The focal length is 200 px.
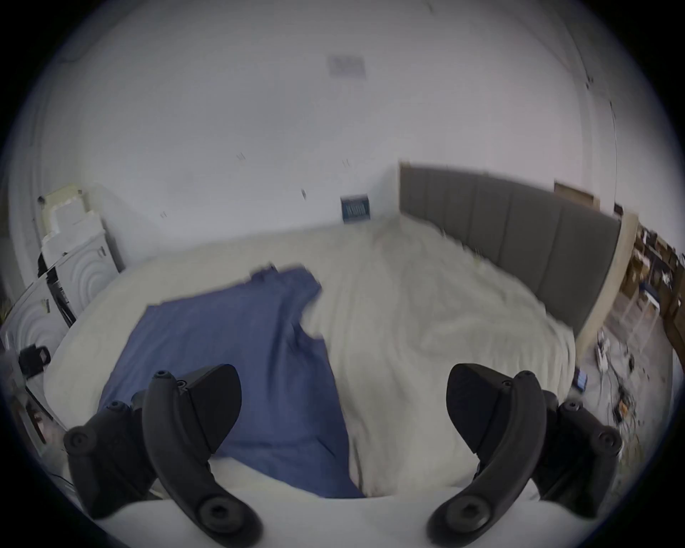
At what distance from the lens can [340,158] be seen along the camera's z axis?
1.088 m

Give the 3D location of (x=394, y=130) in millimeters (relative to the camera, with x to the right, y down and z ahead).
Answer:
(325, -912, 1044)

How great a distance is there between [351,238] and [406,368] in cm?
63.6

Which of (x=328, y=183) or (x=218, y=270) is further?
(x=328, y=183)

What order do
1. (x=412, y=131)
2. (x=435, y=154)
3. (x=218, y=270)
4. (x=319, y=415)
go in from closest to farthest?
(x=319, y=415), (x=218, y=270), (x=412, y=131), (x=435, y=154)

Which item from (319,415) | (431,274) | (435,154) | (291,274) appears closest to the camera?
(319,415)

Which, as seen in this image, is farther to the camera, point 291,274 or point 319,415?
point 291,274

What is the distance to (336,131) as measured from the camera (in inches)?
39.38

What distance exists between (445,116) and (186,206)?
1849 mm

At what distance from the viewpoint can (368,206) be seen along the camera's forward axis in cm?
126.2

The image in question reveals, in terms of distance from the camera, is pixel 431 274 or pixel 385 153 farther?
pixel 385 153

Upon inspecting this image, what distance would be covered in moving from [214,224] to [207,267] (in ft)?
1.523

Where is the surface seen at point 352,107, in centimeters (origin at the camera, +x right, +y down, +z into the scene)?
(5.8, -99.2, 93.8)

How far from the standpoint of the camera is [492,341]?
33.8 cm

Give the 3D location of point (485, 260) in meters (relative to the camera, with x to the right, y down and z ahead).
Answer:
(0.454, -0.045, 0.542)

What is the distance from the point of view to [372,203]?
1261mm

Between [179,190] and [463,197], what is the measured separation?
149.8 centimetres

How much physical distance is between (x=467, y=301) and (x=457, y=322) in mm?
84

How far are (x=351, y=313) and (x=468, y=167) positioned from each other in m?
1.531

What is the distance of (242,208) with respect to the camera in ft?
3.582

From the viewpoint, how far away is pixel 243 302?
20.89 inches

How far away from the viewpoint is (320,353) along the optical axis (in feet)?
1.262

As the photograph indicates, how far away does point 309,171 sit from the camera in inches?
42.92
